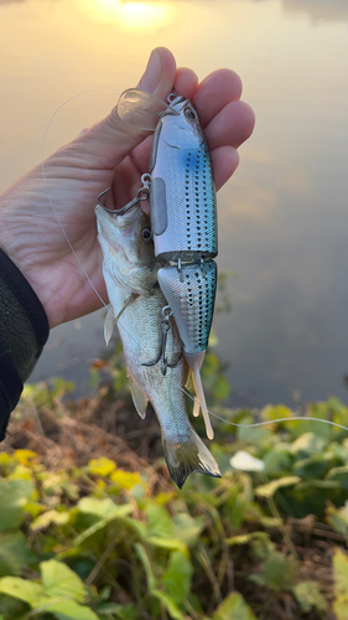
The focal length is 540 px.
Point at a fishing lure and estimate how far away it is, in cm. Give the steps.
Pixel: (180, 218)
Opposite edges: (170, 94), (212, 437)
Apparent size = √((212 − 170)² + (437 − 94)²) = 346 px
True size ≈ 18.0 cm
Depth = focal length × true size ÷ apparent size = 540 × 18.0 ÷ 346 = 28.1 cm
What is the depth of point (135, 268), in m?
0.289
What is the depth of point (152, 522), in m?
0.372
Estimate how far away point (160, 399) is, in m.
0.286
